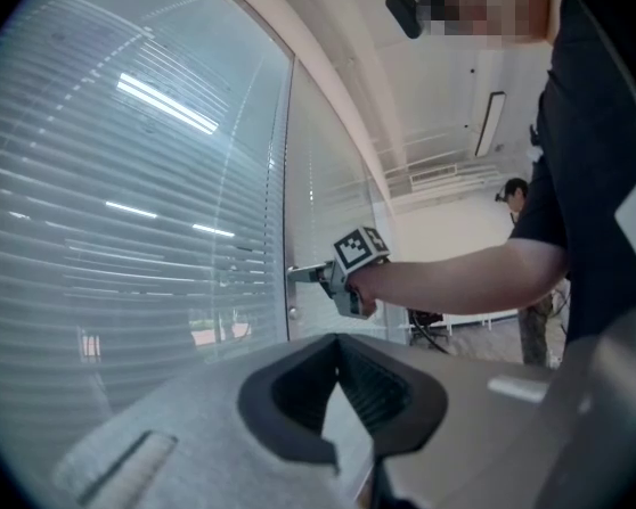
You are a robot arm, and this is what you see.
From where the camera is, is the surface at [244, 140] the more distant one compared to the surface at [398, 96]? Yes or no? No
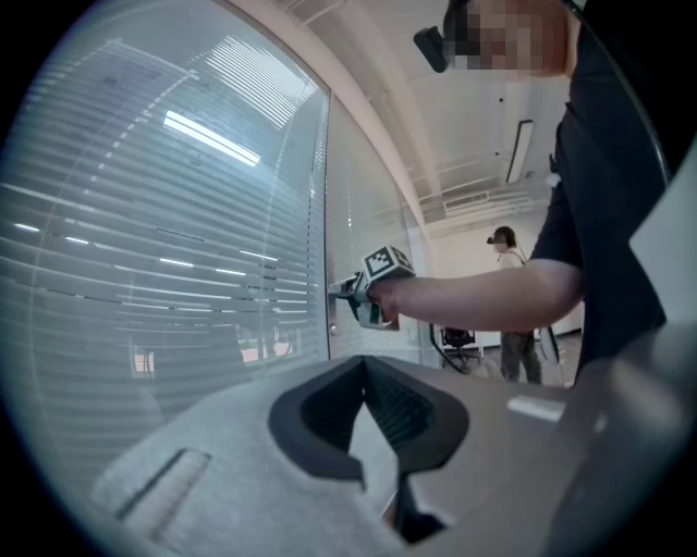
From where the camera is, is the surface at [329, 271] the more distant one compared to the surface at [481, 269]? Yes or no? No
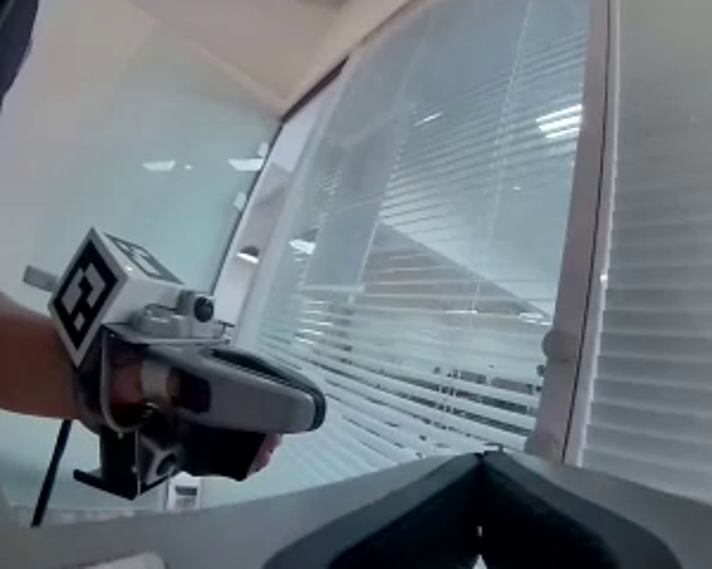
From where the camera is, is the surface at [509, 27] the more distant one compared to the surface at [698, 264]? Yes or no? Yes
